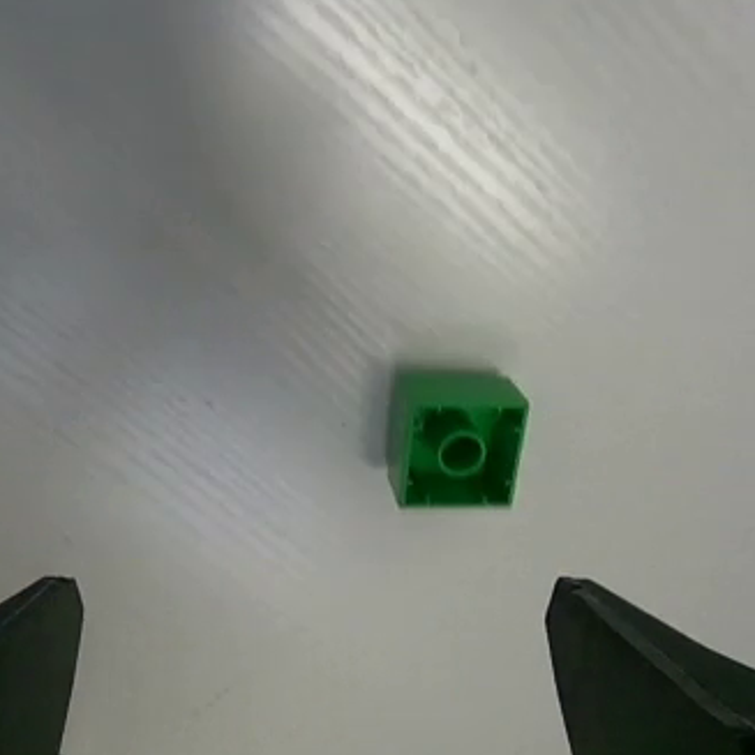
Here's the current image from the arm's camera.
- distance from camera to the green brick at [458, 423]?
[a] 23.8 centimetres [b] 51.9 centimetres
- a
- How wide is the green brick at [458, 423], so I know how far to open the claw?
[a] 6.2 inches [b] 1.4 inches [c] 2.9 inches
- b
